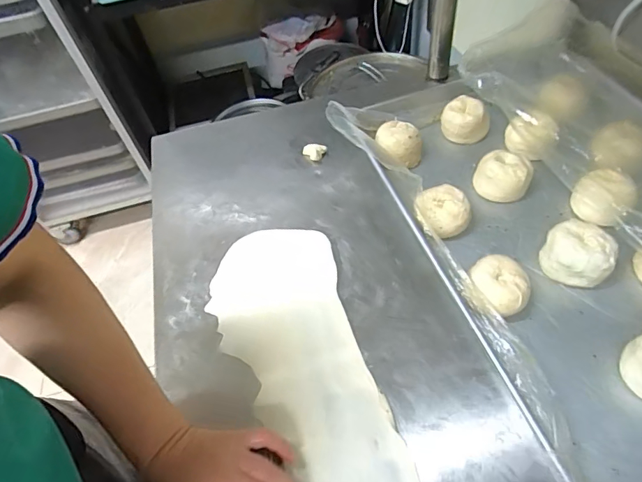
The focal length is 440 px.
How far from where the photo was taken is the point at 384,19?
1.468 m

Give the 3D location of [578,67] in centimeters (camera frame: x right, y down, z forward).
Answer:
(38.7, -26.0, 64.3)

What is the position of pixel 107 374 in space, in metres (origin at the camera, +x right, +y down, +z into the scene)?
(-0.181, 0.113, 0.375)

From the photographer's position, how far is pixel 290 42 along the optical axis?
5.998ft

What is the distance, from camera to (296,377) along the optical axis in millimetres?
480

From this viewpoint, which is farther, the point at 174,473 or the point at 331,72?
the point at 331,72

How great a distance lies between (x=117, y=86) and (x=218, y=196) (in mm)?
1029

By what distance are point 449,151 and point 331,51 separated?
47.68 inches

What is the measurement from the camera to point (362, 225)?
1.997 ft

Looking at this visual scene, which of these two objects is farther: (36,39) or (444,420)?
(36,39)

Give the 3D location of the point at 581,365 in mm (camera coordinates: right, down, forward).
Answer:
(276, 132, 460)

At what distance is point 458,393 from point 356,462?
124mm

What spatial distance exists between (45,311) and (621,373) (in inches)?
20.92

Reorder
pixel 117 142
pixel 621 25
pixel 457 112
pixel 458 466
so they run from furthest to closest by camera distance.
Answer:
pixel 117 142 → pixel 457 112 → pixel 458 466 → pixel 621 25

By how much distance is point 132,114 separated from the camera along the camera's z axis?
1.522 m

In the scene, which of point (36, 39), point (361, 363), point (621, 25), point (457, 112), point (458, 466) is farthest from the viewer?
point (36, 39)

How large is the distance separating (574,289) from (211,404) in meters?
0.434

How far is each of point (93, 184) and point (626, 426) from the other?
1.719 metres

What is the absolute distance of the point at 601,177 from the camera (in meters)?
0.545

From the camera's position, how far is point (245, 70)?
194.2 cm

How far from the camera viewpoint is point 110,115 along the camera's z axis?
1.452 meters

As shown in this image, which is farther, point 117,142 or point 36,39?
point 117,142

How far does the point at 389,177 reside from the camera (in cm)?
59.3
